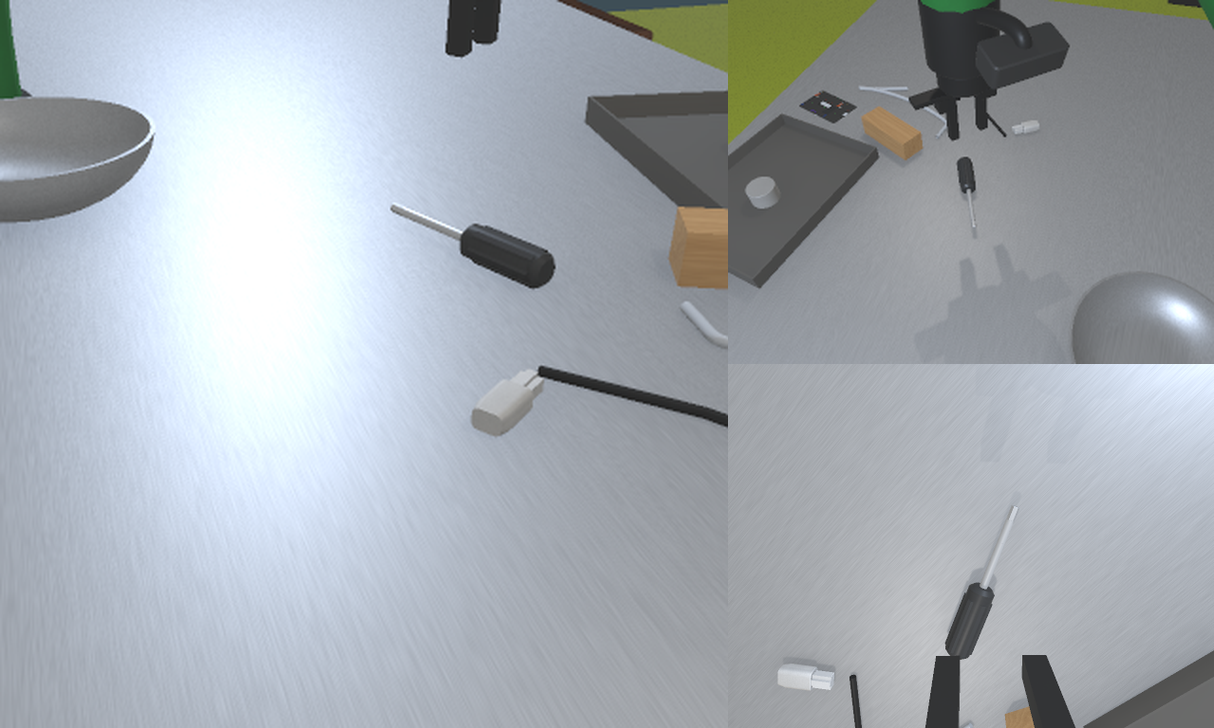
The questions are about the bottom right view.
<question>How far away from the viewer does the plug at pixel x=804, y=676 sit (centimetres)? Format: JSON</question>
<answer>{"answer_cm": 27.1}</answer>
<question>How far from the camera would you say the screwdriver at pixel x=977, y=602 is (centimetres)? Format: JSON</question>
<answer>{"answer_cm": 24.4}</answer>
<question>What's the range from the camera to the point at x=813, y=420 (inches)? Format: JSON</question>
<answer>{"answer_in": 9.3}</answer>
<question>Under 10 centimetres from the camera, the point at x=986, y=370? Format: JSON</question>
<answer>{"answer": false}</answer>
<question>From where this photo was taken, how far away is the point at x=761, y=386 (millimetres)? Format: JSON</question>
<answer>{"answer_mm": 232}</answer>
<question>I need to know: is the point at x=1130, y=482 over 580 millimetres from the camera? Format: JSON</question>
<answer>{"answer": false}</answer>
